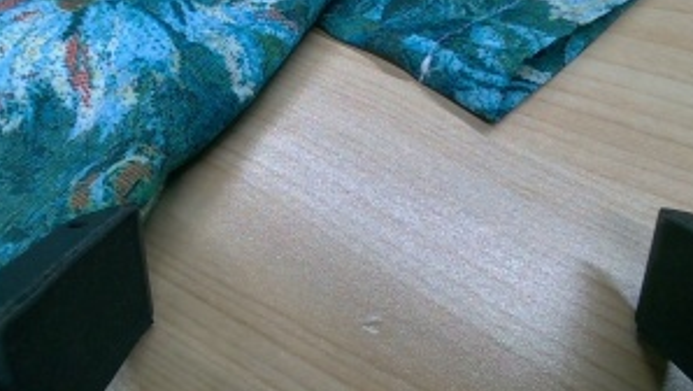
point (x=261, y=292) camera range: 10 centimetres
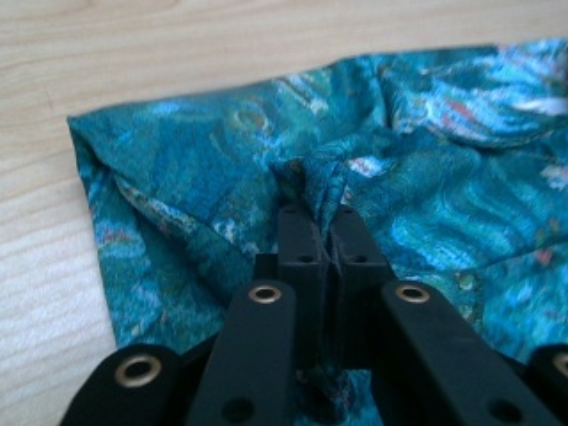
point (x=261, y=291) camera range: 7 centimetres
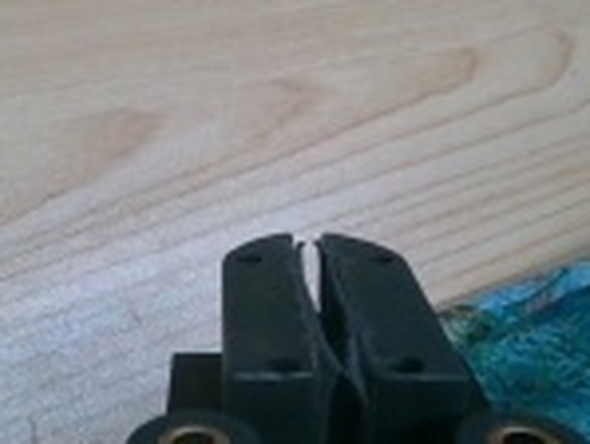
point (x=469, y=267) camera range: 16 centimetres
